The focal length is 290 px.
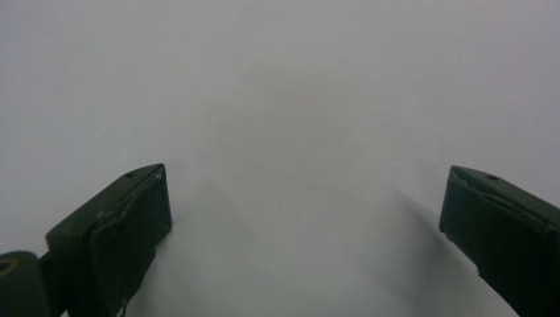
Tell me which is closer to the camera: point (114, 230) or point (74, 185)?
point (114, 230)

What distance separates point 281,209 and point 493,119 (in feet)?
0.343

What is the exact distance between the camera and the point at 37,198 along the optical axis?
0.104m

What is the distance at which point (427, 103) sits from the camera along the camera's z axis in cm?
13.2

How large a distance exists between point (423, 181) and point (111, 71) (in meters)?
0.149

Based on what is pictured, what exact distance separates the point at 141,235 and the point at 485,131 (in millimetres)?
140

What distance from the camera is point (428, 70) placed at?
14.1cm

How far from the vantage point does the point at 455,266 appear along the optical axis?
0.107 m

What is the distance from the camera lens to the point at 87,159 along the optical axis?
0.113m

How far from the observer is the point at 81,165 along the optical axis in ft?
0.365

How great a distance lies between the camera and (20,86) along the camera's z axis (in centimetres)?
12.8

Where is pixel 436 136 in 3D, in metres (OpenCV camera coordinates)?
(0.068, -0.009, 0.124)

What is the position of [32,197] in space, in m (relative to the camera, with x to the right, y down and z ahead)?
(-0.090, 0.014, 0.104)

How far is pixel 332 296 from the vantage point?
3.96 inches

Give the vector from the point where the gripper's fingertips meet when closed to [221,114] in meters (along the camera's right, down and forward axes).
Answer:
(-0.034, -0.026, 0.012)

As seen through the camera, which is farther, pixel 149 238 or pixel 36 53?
pixel 36 53

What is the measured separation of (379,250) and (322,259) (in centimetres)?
2.2

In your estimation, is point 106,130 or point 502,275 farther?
point 106,130

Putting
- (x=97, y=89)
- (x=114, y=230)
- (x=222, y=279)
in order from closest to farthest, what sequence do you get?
(x=114, y=230), (x=222, y=279), (x=97, y=89)

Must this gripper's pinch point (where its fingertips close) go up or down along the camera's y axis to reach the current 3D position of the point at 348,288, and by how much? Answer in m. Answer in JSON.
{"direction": "down", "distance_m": 0.040}

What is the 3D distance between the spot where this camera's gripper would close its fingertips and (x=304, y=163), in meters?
0.007

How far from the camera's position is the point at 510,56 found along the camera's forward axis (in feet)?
0.489

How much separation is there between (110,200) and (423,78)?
14.0 centimetres

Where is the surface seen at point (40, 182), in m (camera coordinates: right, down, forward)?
(-0.090, 0.009, 0.107)

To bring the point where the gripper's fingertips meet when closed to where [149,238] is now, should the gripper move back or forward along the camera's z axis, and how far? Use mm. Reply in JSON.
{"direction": "back", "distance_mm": 36}

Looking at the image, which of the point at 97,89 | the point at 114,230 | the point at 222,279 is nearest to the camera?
the point at 114,230
